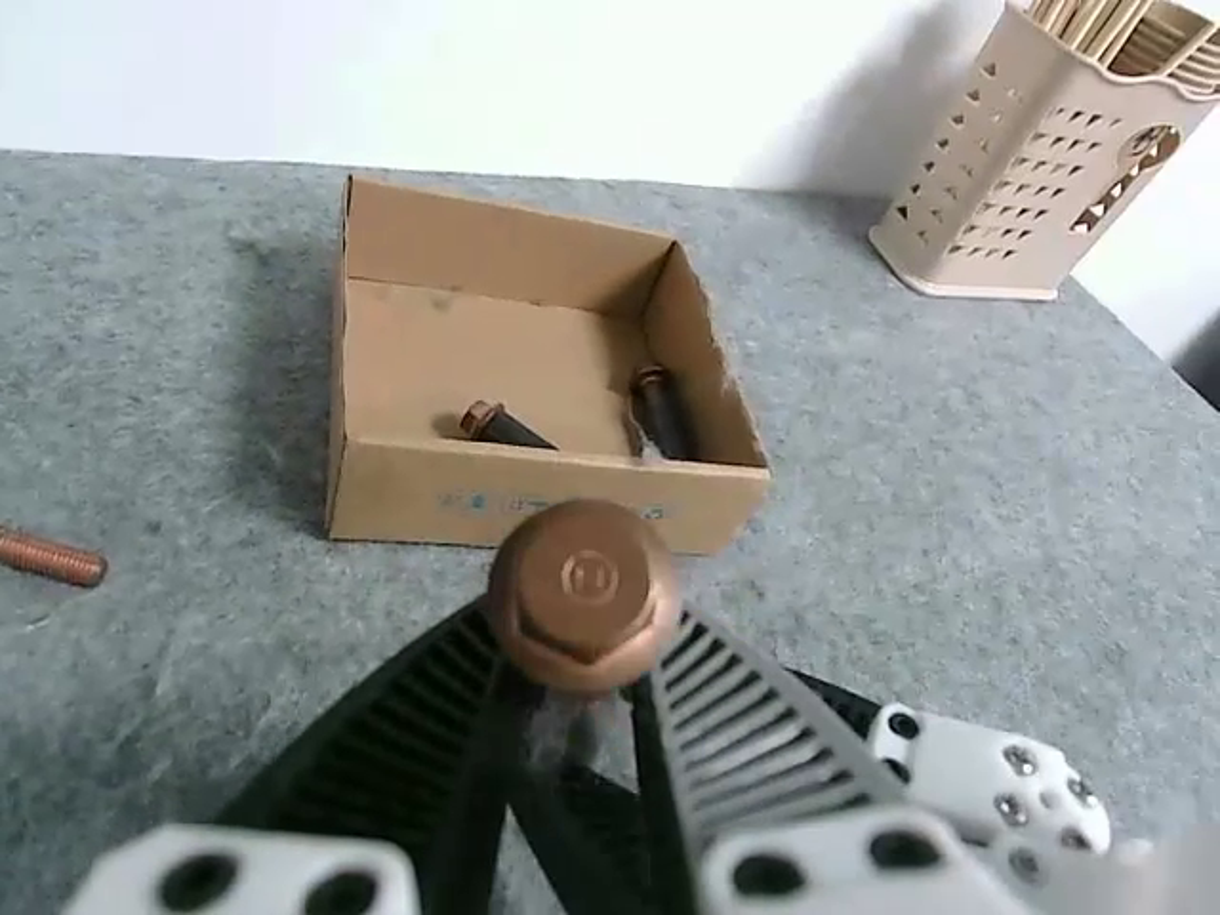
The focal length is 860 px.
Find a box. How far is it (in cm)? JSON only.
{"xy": [382, 477], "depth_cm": 27.7}
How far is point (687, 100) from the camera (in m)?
0.517
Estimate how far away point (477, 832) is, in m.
0.090
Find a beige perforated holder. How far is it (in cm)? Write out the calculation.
Position in the image: (1032, 153)
Edge pixels: (965, 294), (1102, 69)
Apparent span = √((1102 − 965)² + (294 − 69)²) = 263 px
True span ≈ 15.3 cm
Distance from the camera = focal length × true span ÷ apparent span = 860 × 15.3 ÷ 263 = 50.0 cm
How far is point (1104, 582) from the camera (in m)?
0.415
